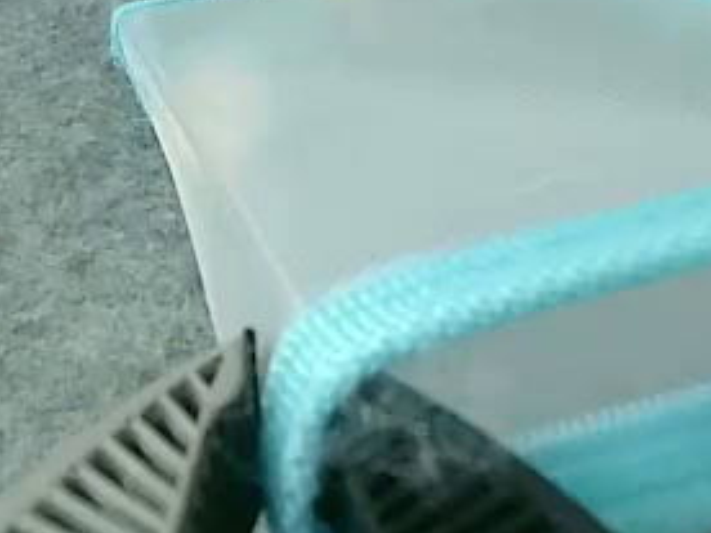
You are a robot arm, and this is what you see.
From where the picture was taken, the spot at (x=34, y=91) is about 333 millimeters away.
The distance between the camera and the spot at (x=300, y=531) comes out to 113 millimeters.
The estimated depth of the spot at (x=292, y=415) from the camera is 109 millimeters.
Of the spot at (x=3, y=449) and the spot at (x=364, y=462), the one sitting further away is the spot at (x=3, y=449).
The distance separating the spot at (x=3, y=449) and the spot at (x=300, y=531) is roughly 162 millimeters.
Judging by eye, the spot at (x=99, y=204) is 302 millimeters from the camera.
